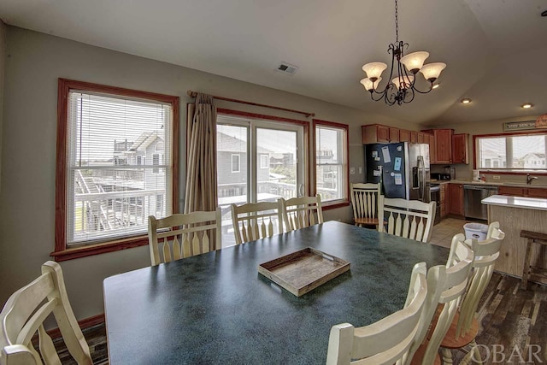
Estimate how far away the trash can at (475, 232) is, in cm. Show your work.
Endpoints: (463, 227), (488, 227)
True size ≈ 35.9 cm
Size in the image = 488 - 463 = 25 px
Focal length ≈ 240 px
Distance = focal length * true size / size in the image = 240 * 35.9 / 25 = 344.6 cm
